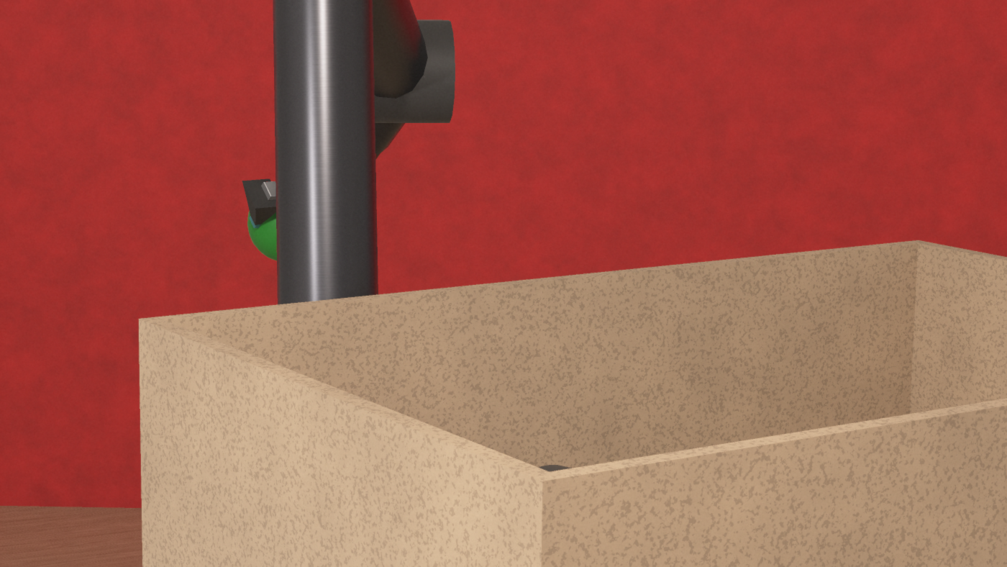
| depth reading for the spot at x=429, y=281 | 434 cm |
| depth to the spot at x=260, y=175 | 431 cm |
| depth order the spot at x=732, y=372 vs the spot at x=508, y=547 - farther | the spot at x=732, y=372 |
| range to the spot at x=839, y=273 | 148 cm |
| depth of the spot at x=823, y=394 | 149 cm |
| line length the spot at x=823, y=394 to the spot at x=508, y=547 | 63 cm |
